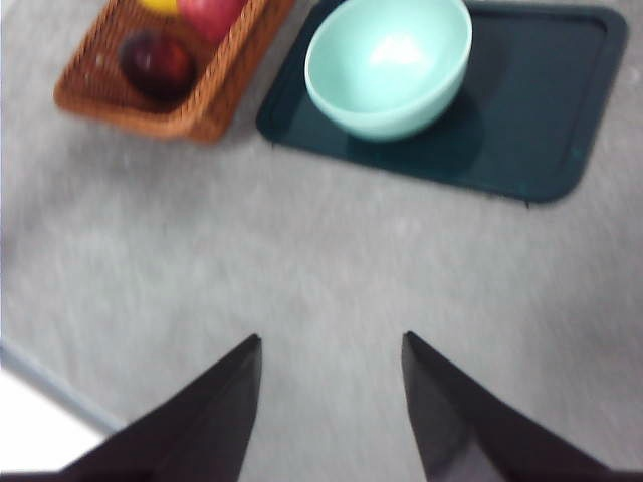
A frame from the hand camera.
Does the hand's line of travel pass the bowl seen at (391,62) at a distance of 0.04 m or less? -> no
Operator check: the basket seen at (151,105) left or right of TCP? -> left
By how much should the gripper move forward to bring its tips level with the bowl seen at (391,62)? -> 0.303 m
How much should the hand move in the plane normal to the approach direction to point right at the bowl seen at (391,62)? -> 0.051 m right; 0.073 m up
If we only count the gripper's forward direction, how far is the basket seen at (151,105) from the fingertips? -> 0.388 m
